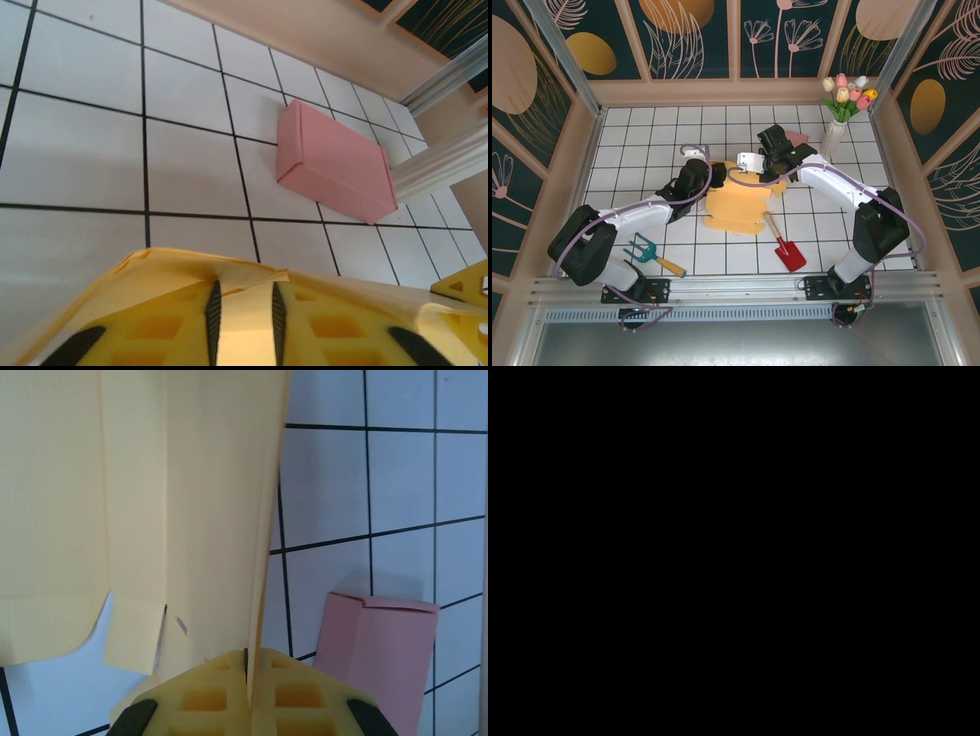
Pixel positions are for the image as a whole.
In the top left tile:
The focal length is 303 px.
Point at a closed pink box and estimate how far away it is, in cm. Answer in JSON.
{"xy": [335, 168], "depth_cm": 33.5}
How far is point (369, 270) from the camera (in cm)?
34.9
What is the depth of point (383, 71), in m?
0.62
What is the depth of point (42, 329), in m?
0.17
